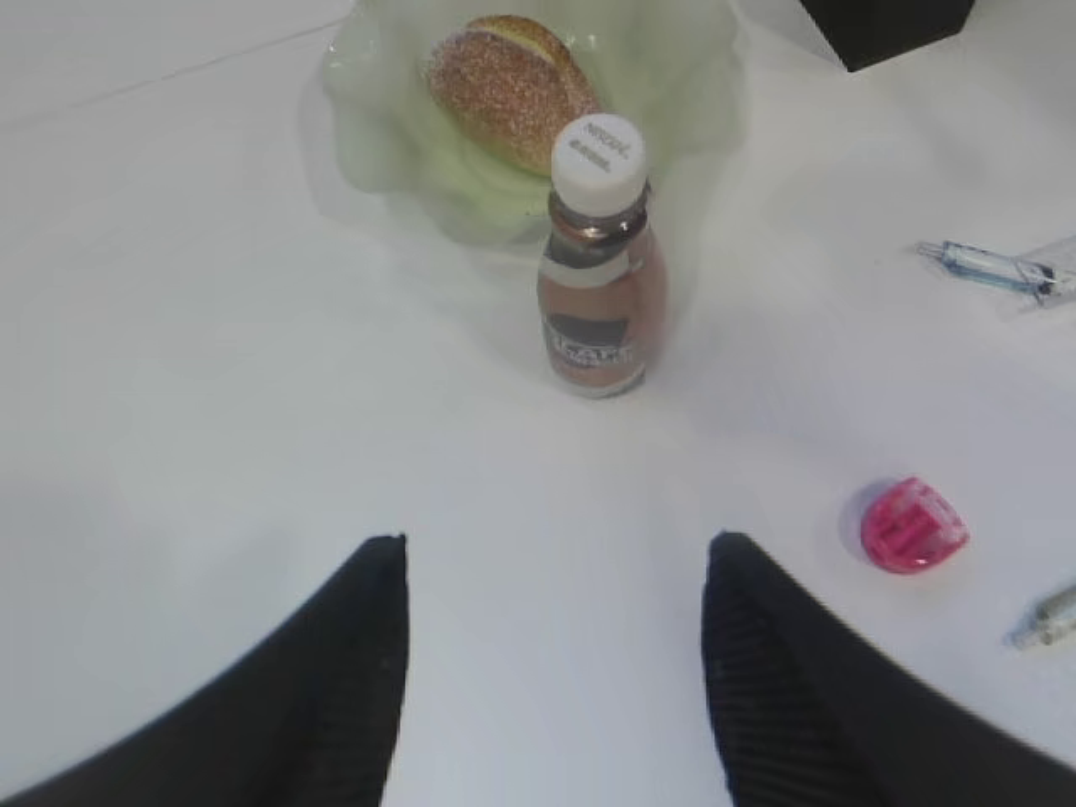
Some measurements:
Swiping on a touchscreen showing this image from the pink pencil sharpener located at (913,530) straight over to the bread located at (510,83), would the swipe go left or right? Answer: left
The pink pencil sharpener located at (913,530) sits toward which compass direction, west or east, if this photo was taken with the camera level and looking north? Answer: east
